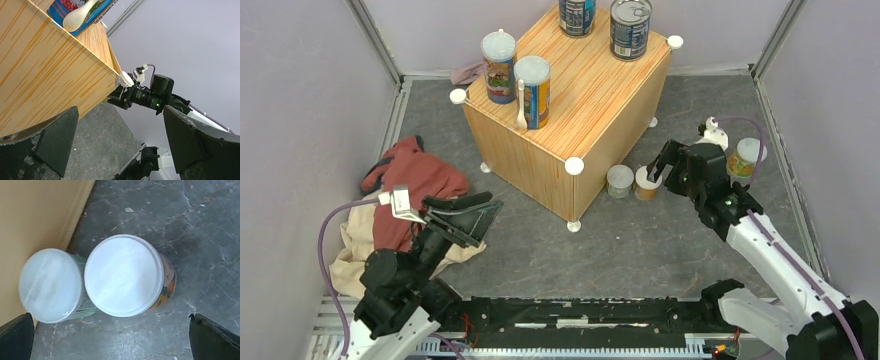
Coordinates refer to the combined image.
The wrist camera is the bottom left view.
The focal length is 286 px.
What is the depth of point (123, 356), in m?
0.303
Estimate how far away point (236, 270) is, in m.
0.262
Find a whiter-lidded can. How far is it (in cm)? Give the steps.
Pixel: (123, 276)
Opposite edges: (92, 302), (156, 251)
Size in pixels = sqrt((156 - 92)**2 + (302 - 251)**2) = 82 px
Physical size ~ 6.6 cm
Distance from the camera = focal length * physical size / size in pixels = 286 * 6.6 / 82 = 23.0 cm
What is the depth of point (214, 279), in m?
0.269
